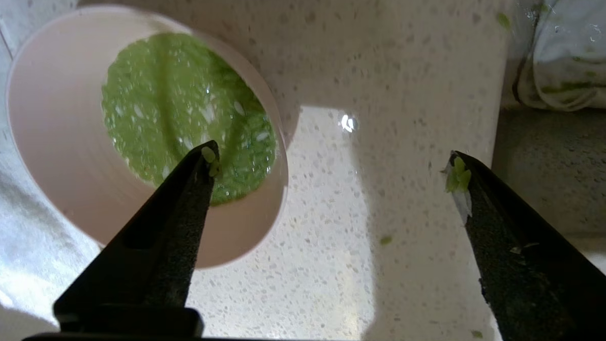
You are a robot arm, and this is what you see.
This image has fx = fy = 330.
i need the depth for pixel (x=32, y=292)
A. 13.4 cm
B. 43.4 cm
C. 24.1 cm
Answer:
C
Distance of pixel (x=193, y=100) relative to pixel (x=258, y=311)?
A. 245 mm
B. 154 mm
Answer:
B
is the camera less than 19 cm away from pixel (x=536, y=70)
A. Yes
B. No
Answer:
B
